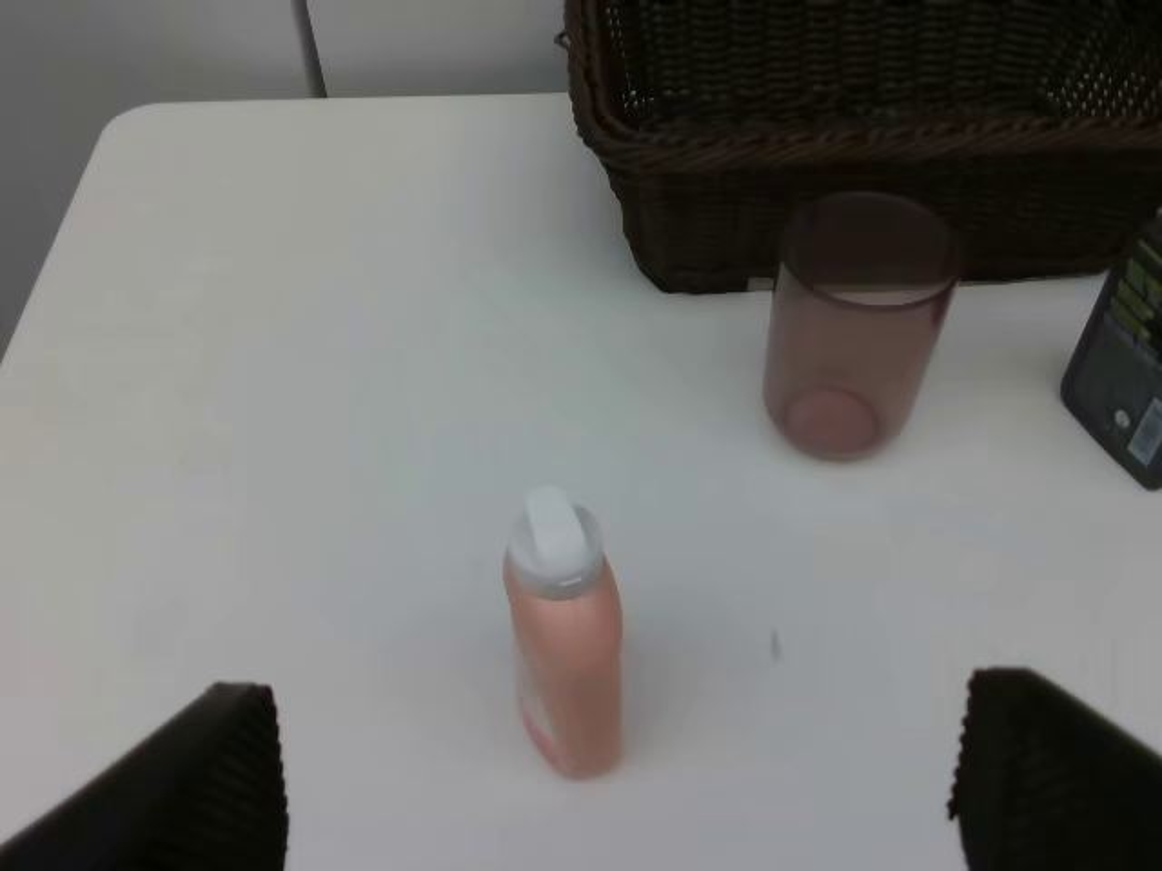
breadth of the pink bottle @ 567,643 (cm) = 3.4
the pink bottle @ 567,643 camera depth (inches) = 12.6
